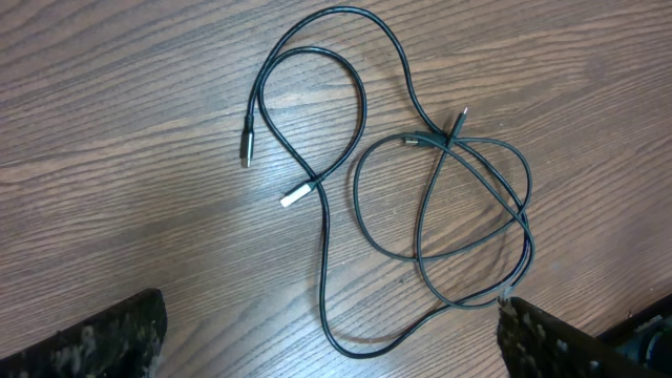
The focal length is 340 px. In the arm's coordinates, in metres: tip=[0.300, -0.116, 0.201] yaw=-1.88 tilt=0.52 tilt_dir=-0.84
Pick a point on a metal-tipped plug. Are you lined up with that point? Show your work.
Metal-tipped plug: at (305, 188)
Where the gripper would land: (268, 223)
Gap right in the picture ≈ 0.030 m
Gap up in the picture ≈ 0.031 m
Picture right, in the arm's axes = (cos(yaw), sin(yaw)) = (cos(-1.88), sin(-1.88)) = (-0.304, -0.953)
Picture up, in the arm's axes = (-sin(yaw), cos(yaw)) = (0.953, -0.304)
Move = gap right × picture right + gap up × picture up = 0.030 × (-0.304, -0.953) + 0.031 × (0.953, -0.304) = (0.020, -0.038) m
Target = tip + move = (0.300, -0.116) + (0.020, -0.038) = (0.320, -0.154) m
Distance to move = √(0.020² + (-0.038)²) = 0.043 m
Lined up (within 0.02 m)? 0.043 ≥ 0.02, so no
